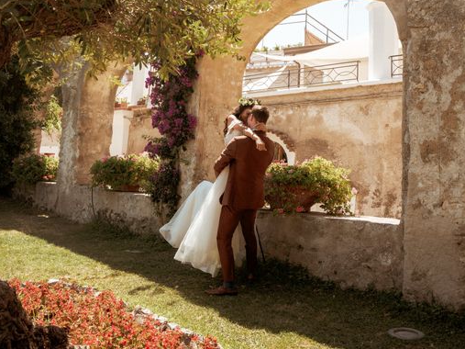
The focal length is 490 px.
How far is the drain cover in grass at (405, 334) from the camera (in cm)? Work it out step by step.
Edges: (387, 332), (424, 335)
Physical span ≈ 29.1 cm
Span in pixels = √((424 - 387)² + (335 - 332)²) = 37 px
Depth = focal length × physical span / span in pixels = 490 × 29.1 / 37 = 385.4 cm
